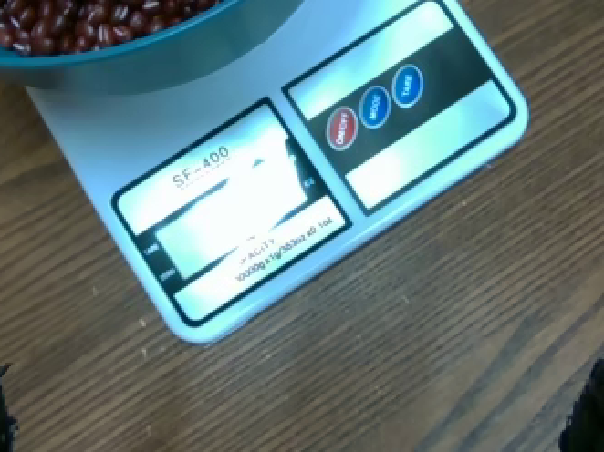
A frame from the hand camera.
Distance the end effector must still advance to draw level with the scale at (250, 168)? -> 4.9 inches
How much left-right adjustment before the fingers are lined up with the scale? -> 0.7 inches left
